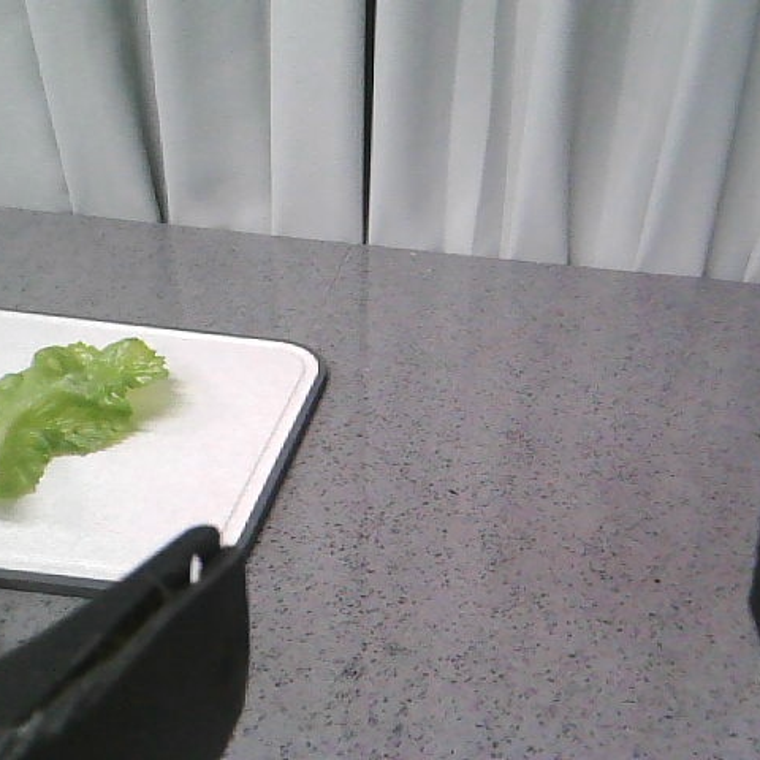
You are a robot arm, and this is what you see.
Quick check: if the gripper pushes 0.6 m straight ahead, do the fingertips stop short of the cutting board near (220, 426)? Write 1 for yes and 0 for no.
0
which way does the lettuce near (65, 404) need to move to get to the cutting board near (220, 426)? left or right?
right
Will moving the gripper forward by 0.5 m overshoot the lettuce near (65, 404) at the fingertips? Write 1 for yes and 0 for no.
1
